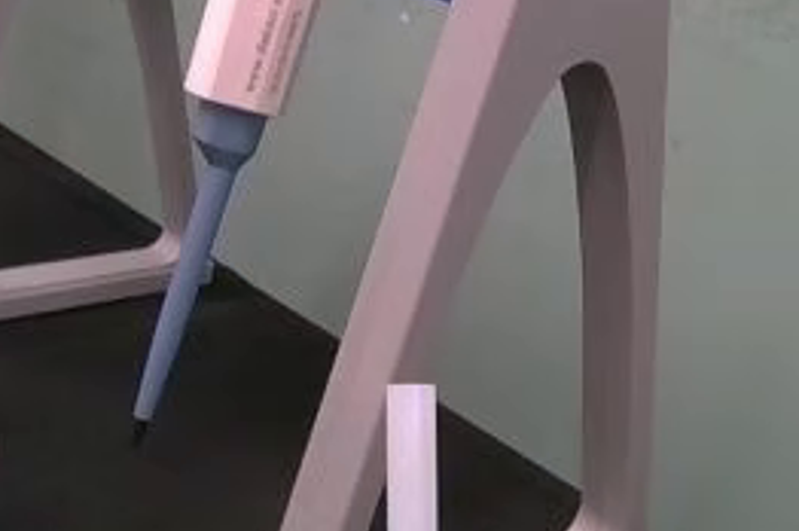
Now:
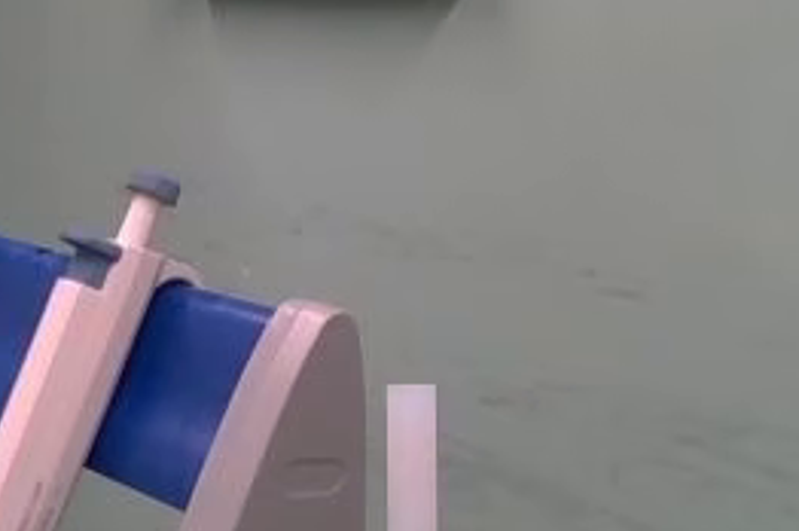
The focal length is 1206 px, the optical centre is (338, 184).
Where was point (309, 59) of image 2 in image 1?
out of view
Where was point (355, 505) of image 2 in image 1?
out of view
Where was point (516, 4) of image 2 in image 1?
out of view
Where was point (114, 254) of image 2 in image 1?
out of view
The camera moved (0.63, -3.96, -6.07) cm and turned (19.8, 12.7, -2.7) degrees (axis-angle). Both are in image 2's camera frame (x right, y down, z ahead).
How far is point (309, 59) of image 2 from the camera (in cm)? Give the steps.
Match in image 1: out of view, so can't triangulate
Estimated depth ≈ 90.1 cm
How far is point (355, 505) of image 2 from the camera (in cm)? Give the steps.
Match in image 1: out of view, so can't triangulate
Estimated depth ≈ 38.6 cm
